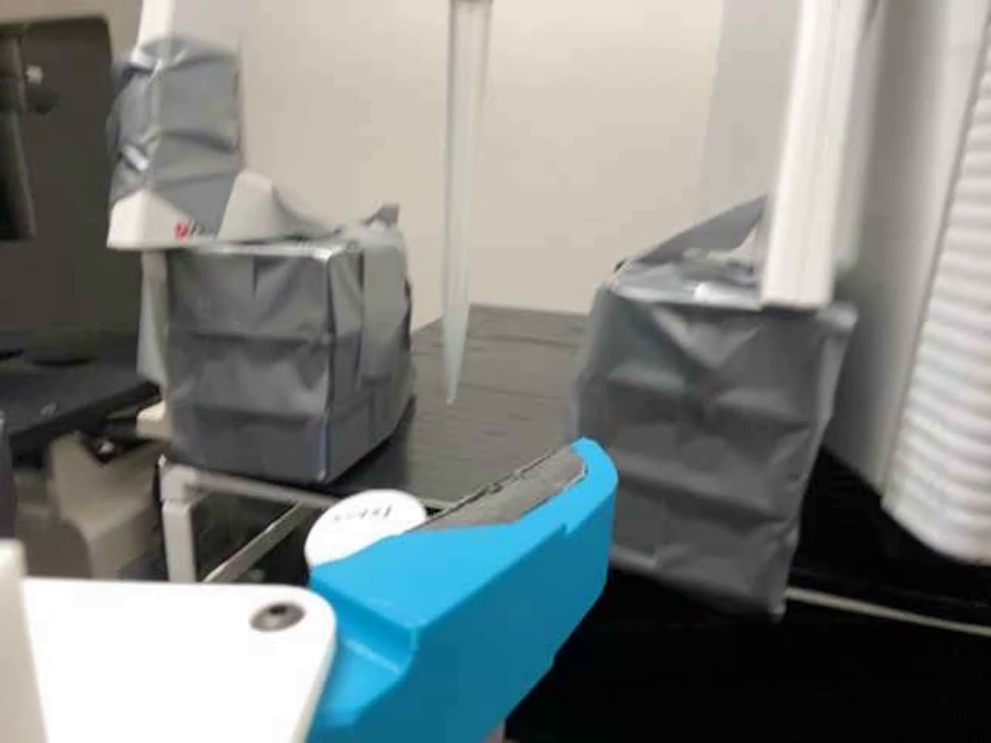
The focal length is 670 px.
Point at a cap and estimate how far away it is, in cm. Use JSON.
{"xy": [364, 527], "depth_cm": 22.2}
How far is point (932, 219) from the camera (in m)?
0.227
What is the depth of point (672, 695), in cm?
31.1
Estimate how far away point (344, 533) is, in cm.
22.0
